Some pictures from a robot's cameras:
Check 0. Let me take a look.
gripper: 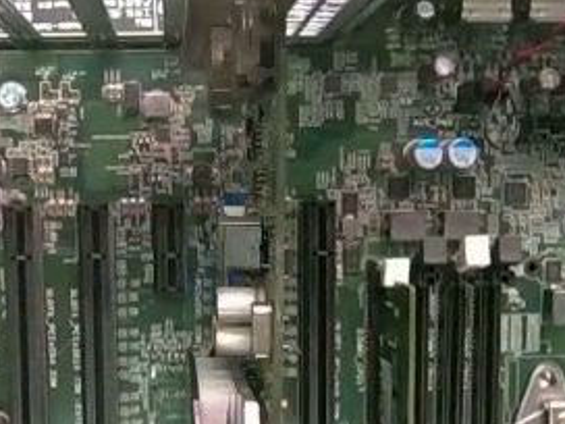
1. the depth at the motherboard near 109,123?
9.0 inches.
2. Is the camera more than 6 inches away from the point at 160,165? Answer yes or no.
Yes.
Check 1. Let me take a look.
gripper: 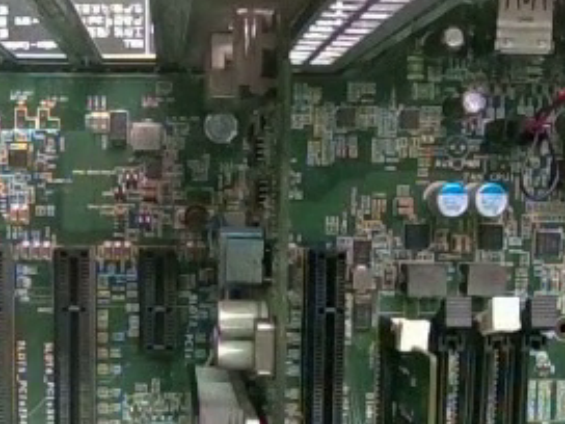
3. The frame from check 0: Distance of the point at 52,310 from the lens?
8.9 inches.
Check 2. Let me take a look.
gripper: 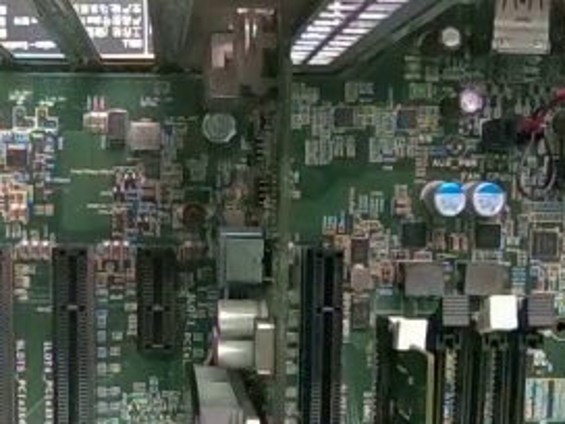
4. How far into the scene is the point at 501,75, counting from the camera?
8.4 inches.
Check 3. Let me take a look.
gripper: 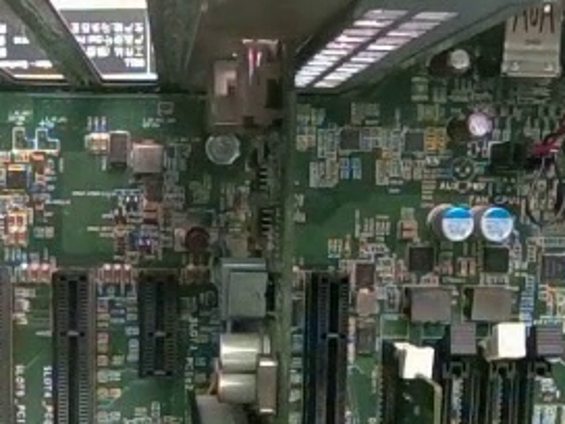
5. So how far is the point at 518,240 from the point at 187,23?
4.7 inches.
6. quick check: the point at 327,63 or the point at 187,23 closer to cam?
The point at 187,23.
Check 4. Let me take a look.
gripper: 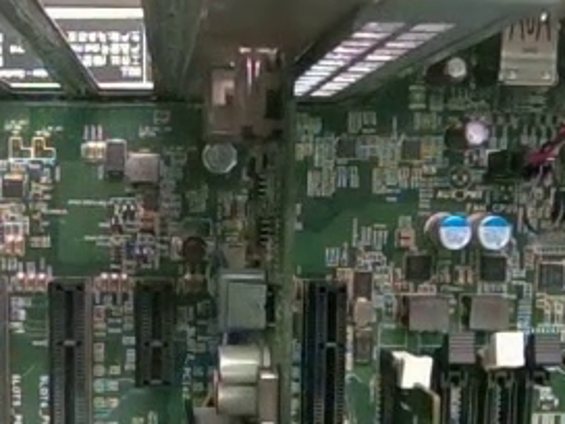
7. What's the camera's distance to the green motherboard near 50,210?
7.7 inches.
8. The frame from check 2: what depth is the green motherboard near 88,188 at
7.9 inches.
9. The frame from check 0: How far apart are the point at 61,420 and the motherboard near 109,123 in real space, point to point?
3.4 inches.
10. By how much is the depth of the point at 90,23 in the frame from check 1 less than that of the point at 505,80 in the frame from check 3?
2.2 inches.
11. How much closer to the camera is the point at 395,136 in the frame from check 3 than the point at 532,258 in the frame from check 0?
1.5 inches.
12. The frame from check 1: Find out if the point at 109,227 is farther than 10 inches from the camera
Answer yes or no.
No.
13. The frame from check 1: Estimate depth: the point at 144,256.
7.8 inches.
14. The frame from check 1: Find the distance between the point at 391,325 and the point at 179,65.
3.2 inches.
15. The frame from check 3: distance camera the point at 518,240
8.3 inches.
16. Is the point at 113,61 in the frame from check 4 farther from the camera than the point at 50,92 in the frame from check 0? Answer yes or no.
No.
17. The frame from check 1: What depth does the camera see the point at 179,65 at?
7.7 inches.
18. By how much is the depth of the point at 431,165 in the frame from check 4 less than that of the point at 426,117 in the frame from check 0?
1.2 inches.
